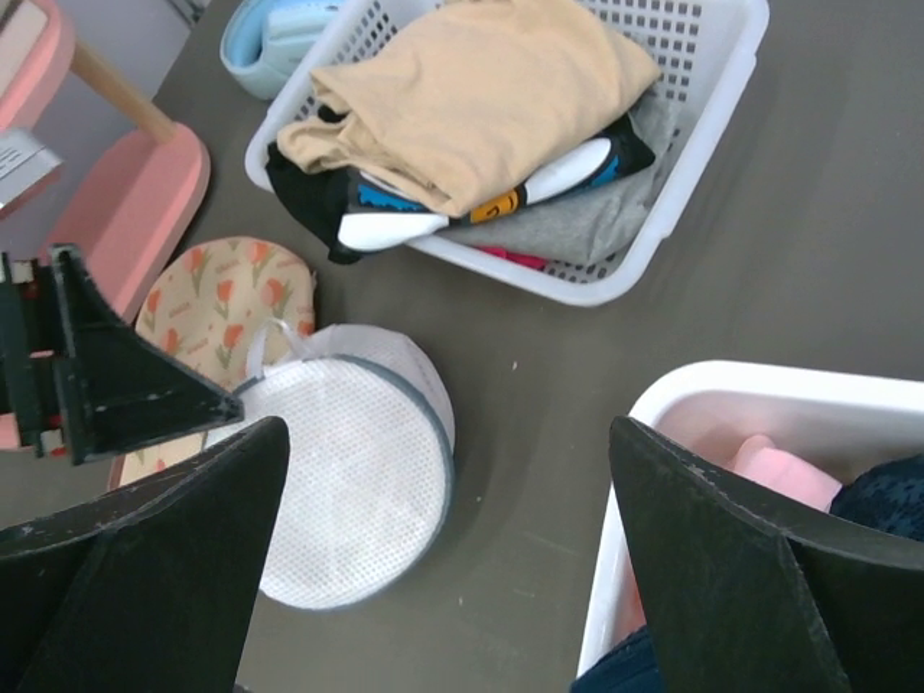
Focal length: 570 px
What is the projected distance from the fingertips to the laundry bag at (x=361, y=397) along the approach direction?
0.125 m.
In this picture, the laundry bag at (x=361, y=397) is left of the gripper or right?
My answer: left.
